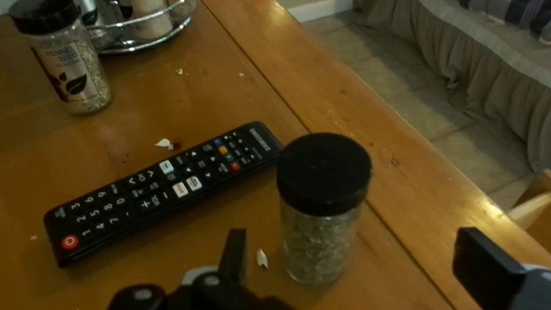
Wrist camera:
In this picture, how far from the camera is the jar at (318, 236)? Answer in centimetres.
Close to 18.7 centimetres.
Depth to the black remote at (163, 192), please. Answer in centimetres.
Roughly 25.3 centimetres from the viewpoint.
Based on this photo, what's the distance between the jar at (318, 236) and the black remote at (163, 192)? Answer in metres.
Roughly 0.118 metres.
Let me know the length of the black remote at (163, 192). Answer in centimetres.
About 16.3 centimetres.
